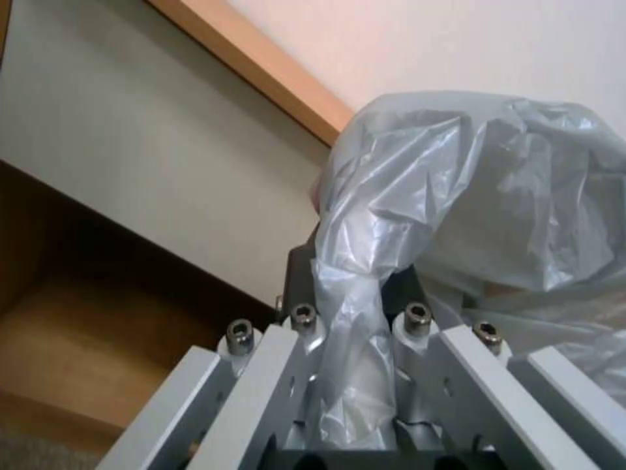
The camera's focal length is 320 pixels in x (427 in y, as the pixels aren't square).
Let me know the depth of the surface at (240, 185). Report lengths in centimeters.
28.8 centimeters.
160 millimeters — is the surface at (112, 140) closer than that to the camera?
No.
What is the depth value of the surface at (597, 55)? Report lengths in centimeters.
59.8 centimeters, roughly.
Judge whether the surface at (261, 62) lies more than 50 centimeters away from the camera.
No.
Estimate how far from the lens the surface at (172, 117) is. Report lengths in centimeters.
Its depth is about 25.9 centimeters.
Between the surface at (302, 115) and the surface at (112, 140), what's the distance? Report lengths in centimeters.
approx 15.7 centimeters
